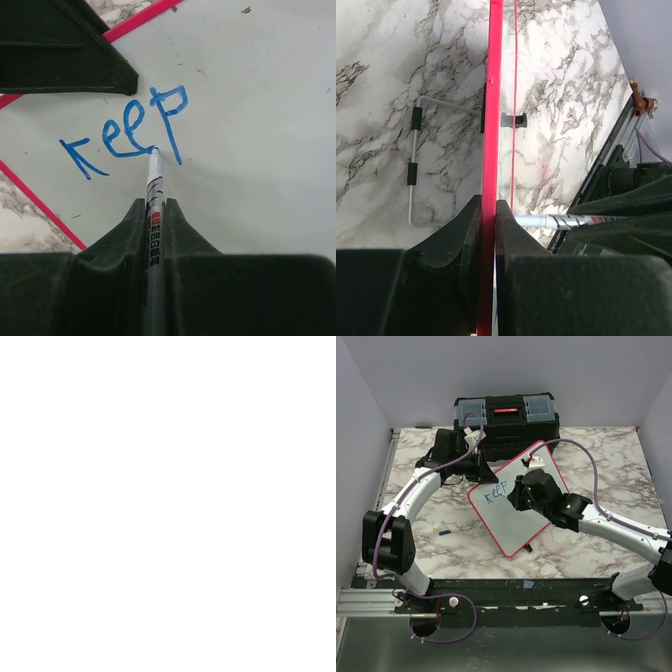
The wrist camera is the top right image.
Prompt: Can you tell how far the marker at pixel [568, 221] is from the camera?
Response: Around 18.9 centimeters.

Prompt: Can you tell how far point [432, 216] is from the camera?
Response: Around 33.4 centimeters.

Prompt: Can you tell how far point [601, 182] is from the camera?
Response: Around 59.5 centimeters.

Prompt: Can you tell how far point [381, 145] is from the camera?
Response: Around 29.6 centimeters.

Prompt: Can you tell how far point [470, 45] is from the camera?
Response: Around 38.3 centimeters.

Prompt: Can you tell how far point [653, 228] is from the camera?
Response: Around 17.1 centimeters.

